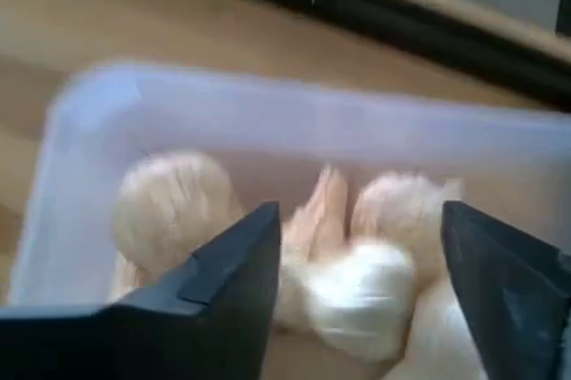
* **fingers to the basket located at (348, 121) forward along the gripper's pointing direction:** 0.042 metres.
